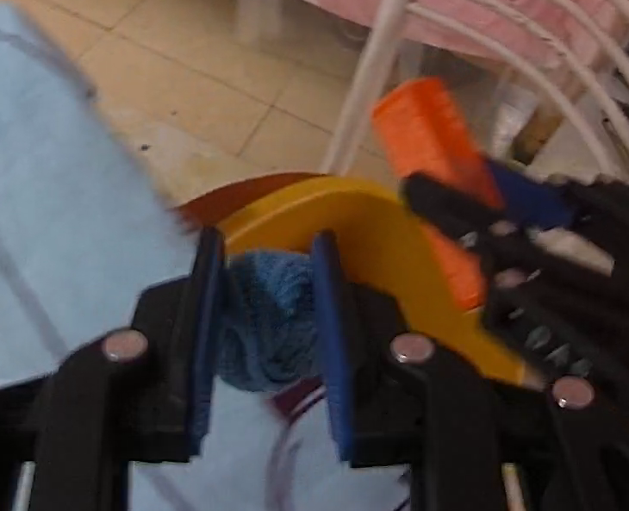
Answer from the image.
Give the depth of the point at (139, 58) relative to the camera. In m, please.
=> 1.233 meters
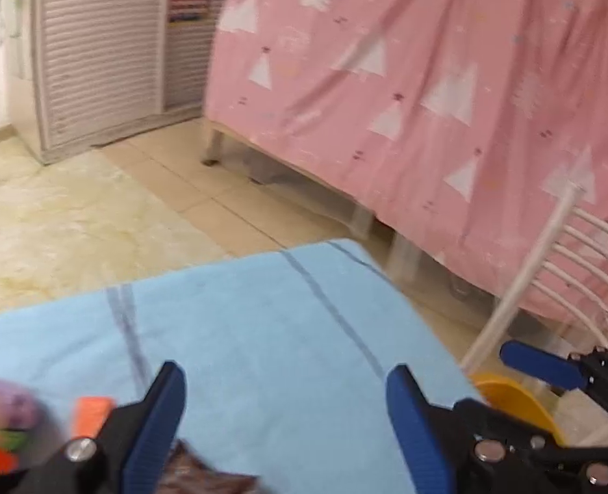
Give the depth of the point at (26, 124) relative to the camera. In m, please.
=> 1.715 meters
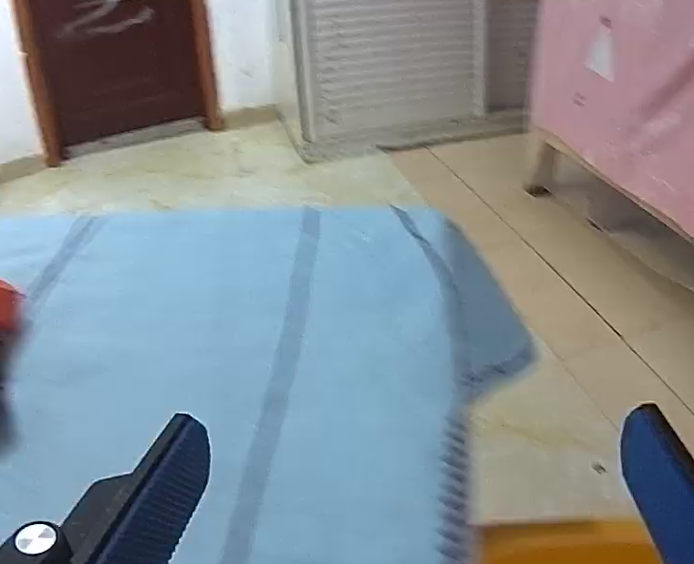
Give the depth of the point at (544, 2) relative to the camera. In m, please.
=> 1.604 meters
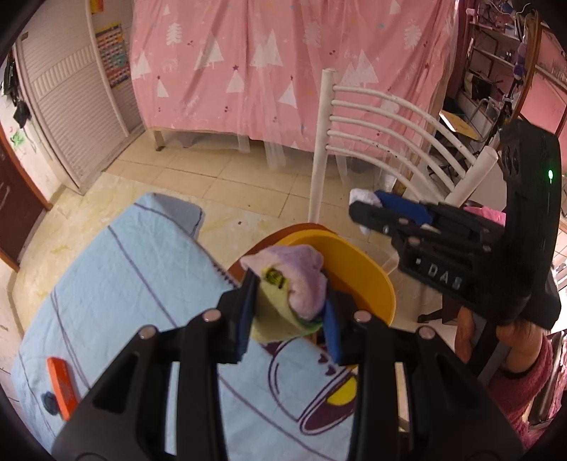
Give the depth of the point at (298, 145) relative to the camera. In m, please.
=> 1.190 meters
